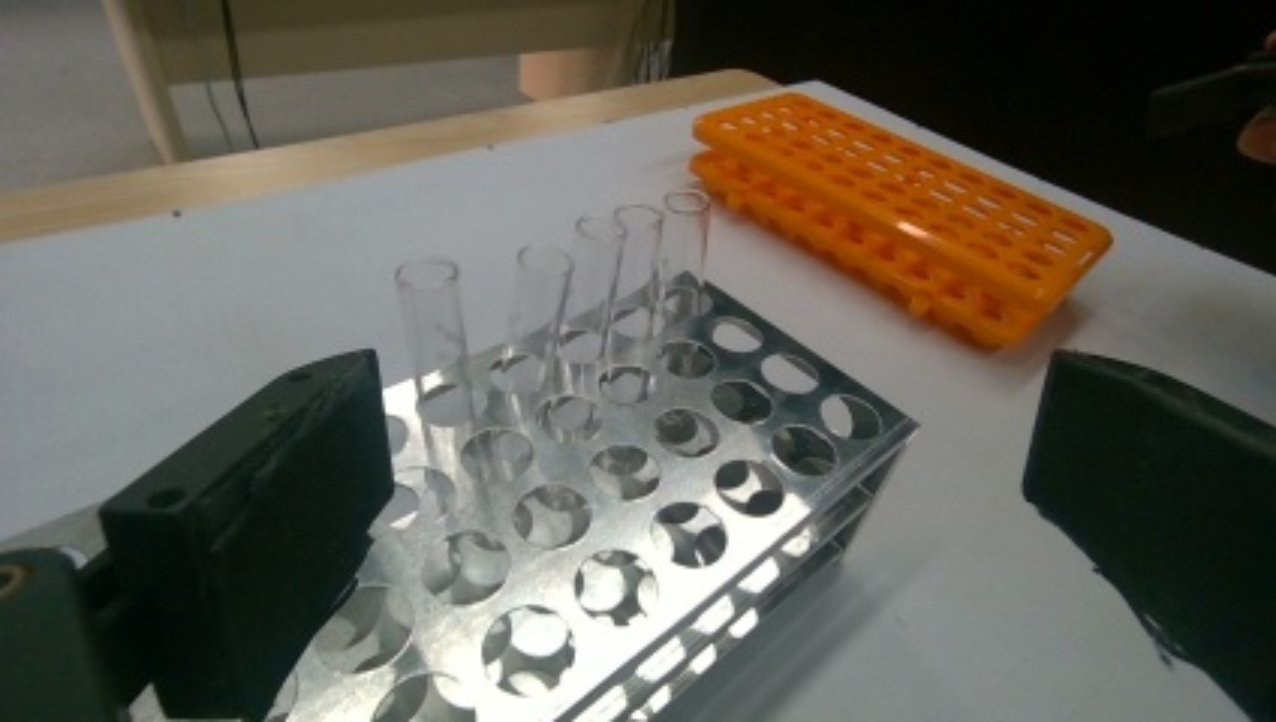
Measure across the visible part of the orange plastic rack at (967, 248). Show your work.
Real span: about 23.6 cm
Edge pixels: (695, 132), (1064, 294)
Span in pixels = sqrt((1064 - 695)^2 + (294 - 132)^2) = 403 px
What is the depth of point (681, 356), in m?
0.210
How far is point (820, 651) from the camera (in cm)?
22.0
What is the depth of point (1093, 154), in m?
1.007
